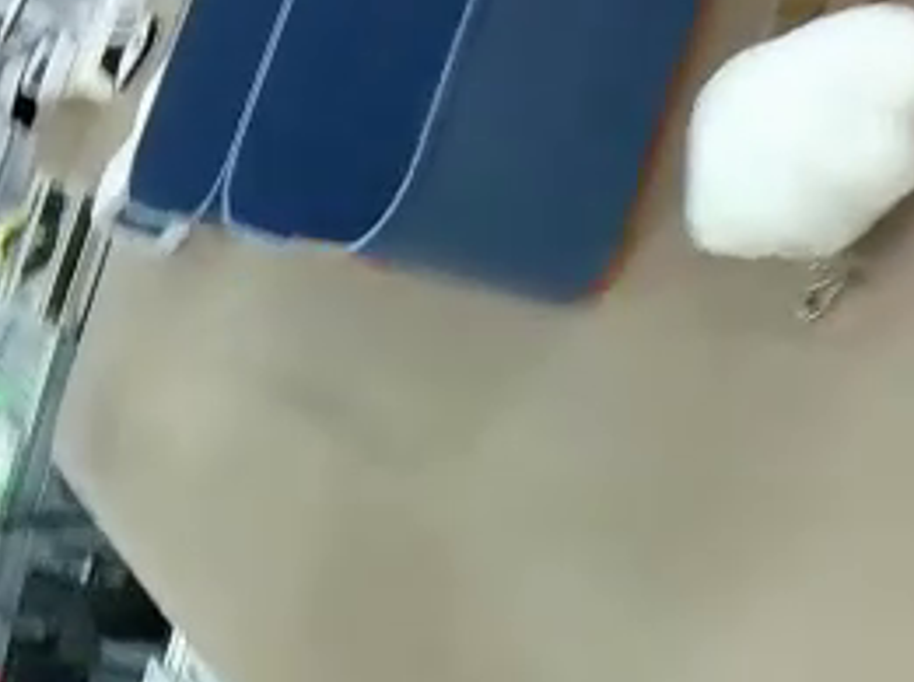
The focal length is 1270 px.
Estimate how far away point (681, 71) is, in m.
0.469
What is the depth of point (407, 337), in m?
0.605
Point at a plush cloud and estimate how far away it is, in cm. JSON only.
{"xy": [824, 131], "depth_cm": 34.0}
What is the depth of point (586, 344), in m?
0.481
